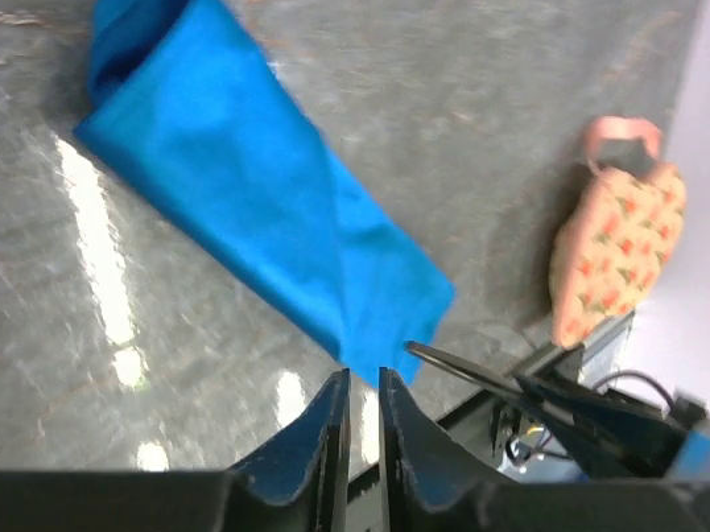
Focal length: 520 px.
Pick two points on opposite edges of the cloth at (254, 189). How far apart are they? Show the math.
Physical size ≈ 7.6 cm
Endpoints: (204, 247), (311, 125)
Size in the image = √((311 − 204)² + (247 − 125)²) = 162 px
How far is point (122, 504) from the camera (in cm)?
3.3
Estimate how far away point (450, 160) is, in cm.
35.0
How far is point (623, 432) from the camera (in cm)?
25.7
